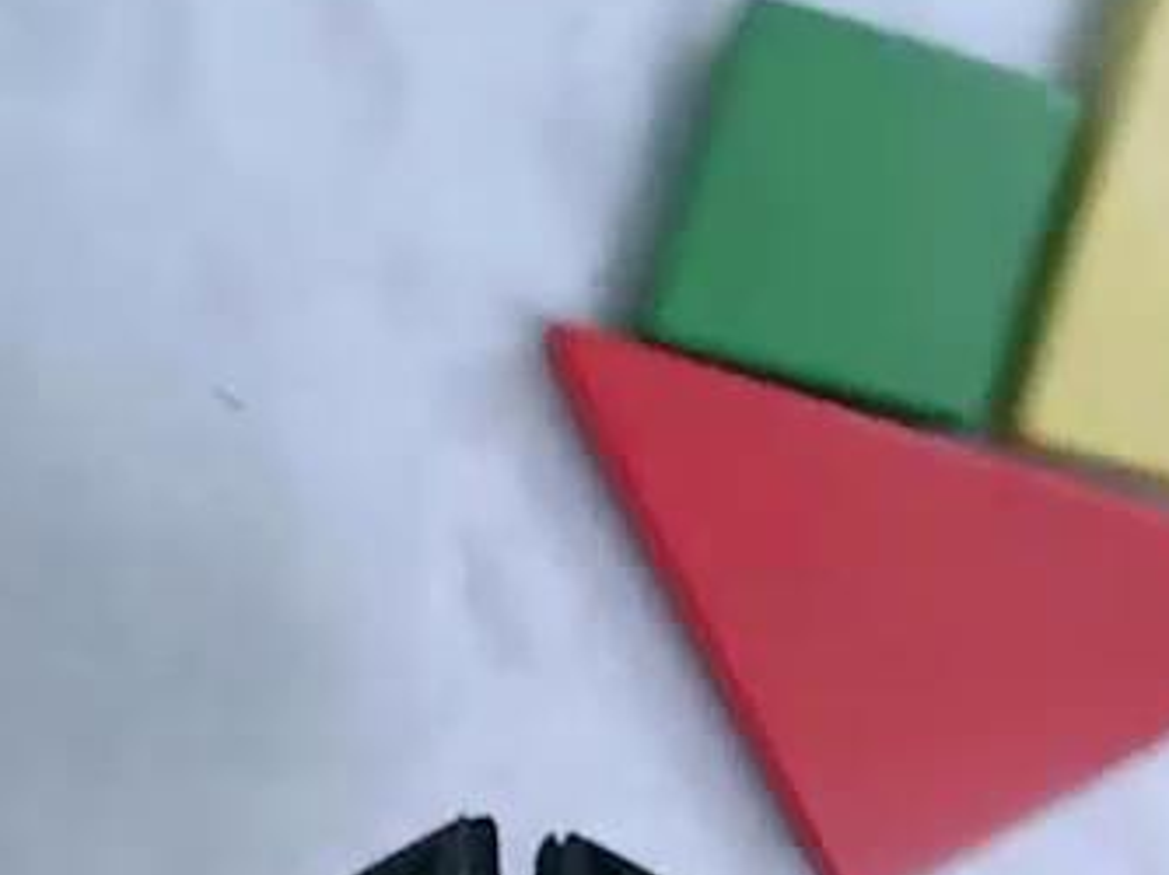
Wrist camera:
Q1. gripper aperture needed for the green square @ (x=869, y=208), in inches?
A1. 1.5

Q2. Between the red triangle @ (x=950, y=614) and the green square @ (x=869, y=208), how far is it, in inches?
A2. 1.7

Q3. How far is the green square @ (x=869, y=208) from me, looking through this camera, in inches?
A3. 6.4

Q4. Find the depth of the red triangle @ (x=950, y=614). Use inches.
A4. 6.2

